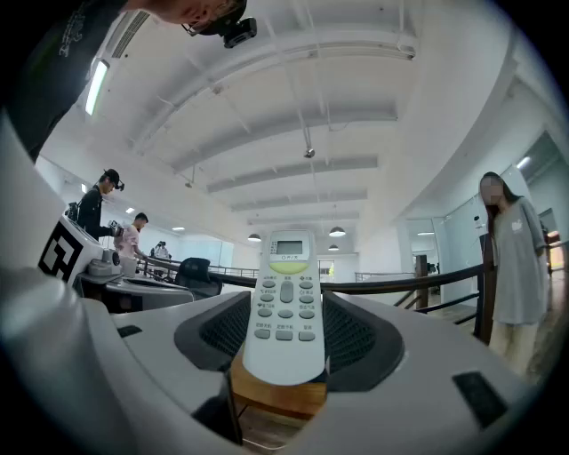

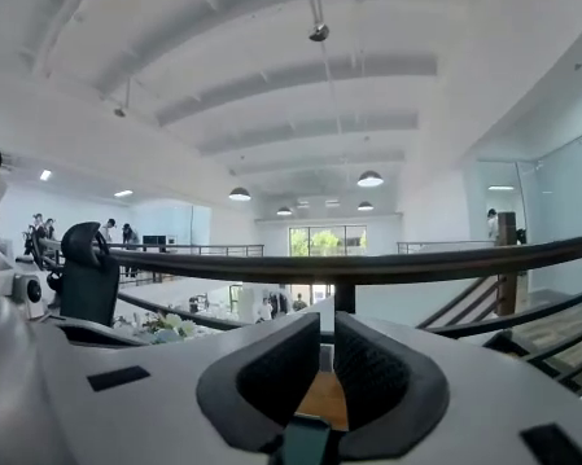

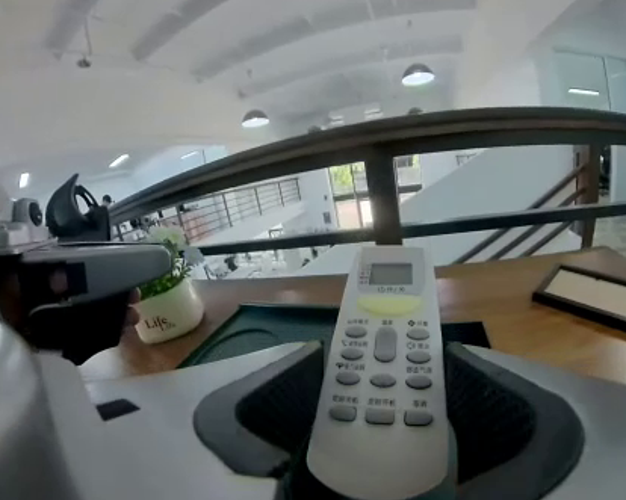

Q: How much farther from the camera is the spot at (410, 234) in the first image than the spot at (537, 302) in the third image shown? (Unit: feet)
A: 8.7
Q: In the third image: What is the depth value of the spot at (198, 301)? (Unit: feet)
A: 1.4
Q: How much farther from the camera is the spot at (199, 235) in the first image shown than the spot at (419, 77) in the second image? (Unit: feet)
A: 13.2
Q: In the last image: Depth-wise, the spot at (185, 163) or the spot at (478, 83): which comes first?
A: spot at (478, 83)
